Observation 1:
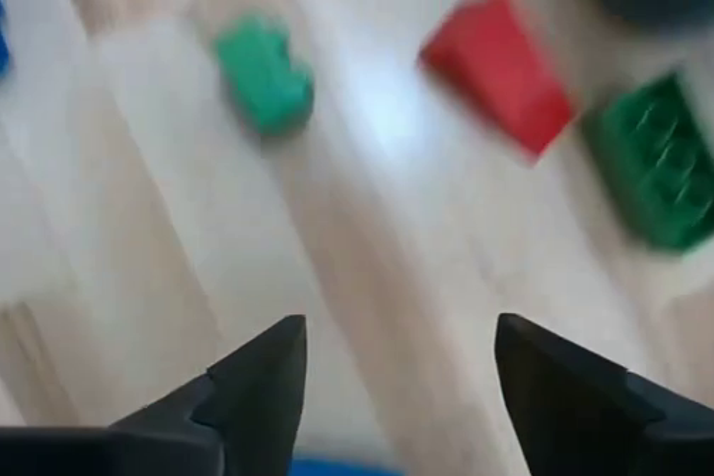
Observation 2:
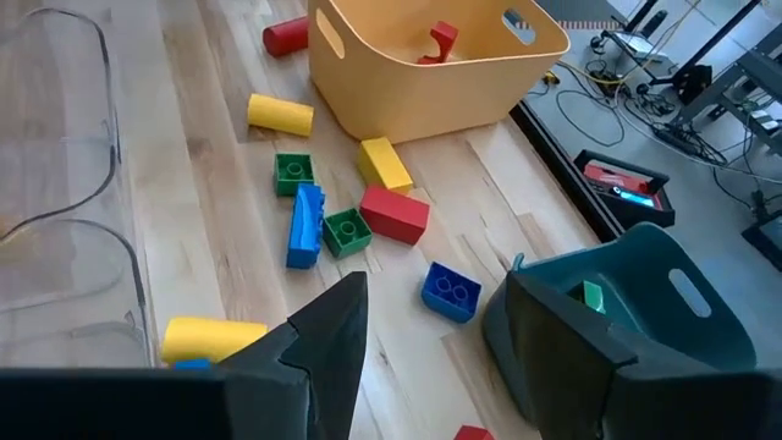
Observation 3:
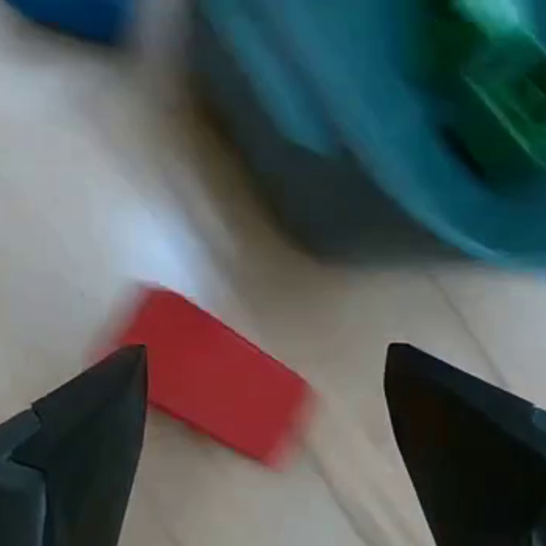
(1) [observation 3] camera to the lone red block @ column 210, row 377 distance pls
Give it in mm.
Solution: 142
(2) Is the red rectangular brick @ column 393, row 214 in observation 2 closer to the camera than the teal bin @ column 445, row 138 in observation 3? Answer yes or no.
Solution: No
